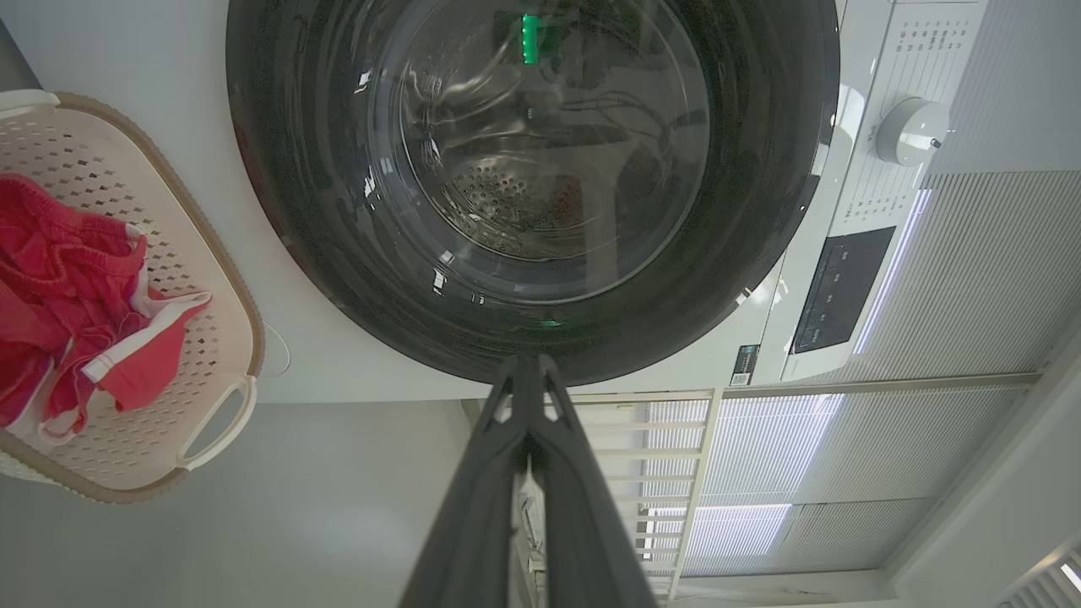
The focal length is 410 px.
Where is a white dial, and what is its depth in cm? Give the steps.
Position in the image: (908, 130)
Opposite edges: (901, 166), (922, 99)
Size in pixels = √((922 − 901)² + (166 − 99)²) = 70 px
Actual size ≈ 5.6 cm
Distance from the camera = focal length × actual size / size in pixels = 410 × 5.6 / 70 = 32.8 cm
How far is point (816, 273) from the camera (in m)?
0.419
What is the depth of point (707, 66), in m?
0.326
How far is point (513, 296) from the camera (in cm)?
48.1
